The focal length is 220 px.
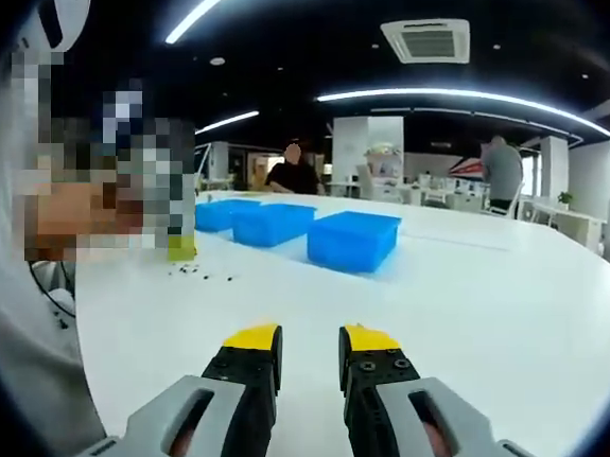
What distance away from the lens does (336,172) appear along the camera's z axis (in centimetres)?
471.0

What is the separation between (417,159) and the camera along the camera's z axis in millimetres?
4412

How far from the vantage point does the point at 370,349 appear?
83 mm

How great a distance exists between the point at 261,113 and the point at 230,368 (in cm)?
516.1

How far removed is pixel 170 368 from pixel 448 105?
17.280 ft

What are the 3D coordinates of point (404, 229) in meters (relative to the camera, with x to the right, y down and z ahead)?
(0.255, 0.004, 0.534)

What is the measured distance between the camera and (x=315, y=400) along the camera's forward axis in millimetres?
109

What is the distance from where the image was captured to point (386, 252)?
34.2 cm

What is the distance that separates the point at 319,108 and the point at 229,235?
15.491 ft

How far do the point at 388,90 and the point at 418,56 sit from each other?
1.411 m

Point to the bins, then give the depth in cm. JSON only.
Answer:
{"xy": [351, 243], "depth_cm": 29.7}

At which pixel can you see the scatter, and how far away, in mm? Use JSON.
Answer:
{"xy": [206, 277], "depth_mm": 271}

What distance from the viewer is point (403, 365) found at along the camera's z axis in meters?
0.068

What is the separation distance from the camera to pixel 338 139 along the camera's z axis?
458.4 cm

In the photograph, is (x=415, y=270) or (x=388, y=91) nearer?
(x=415, y=270)

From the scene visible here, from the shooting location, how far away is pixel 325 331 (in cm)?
18.0

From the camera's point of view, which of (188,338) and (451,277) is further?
(451,277)

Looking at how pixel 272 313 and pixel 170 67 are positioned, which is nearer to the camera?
pixel 272 313

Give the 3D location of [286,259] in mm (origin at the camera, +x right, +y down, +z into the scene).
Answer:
(-28, 48, 346)
